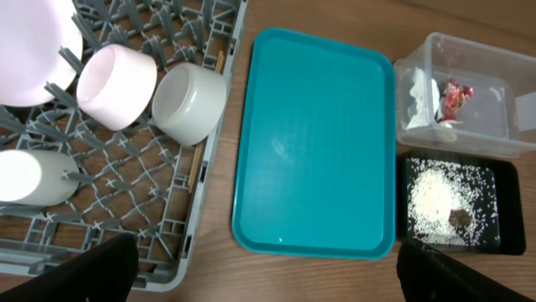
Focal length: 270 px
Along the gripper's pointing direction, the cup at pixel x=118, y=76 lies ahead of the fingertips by 27.6 cm.
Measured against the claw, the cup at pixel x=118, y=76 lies left.
